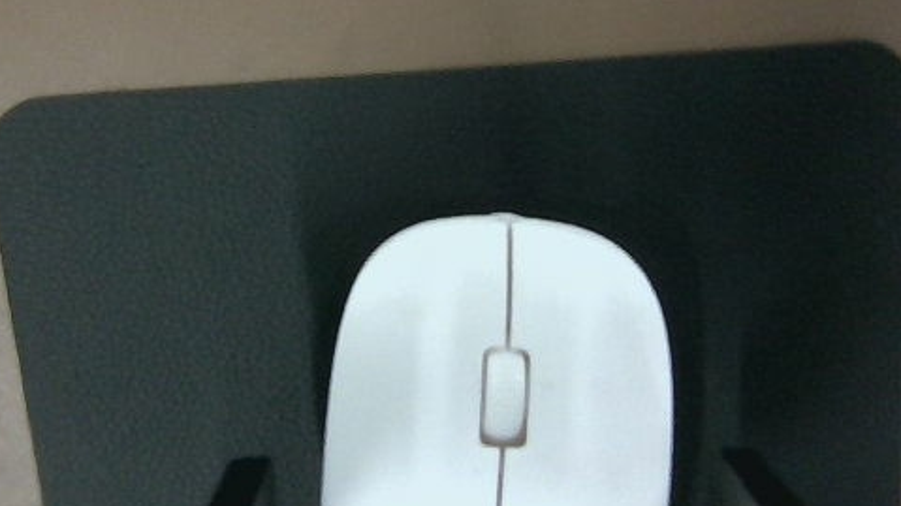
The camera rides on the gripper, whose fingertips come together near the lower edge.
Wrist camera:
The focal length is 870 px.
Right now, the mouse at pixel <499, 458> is 17 mm from the gripper tips.
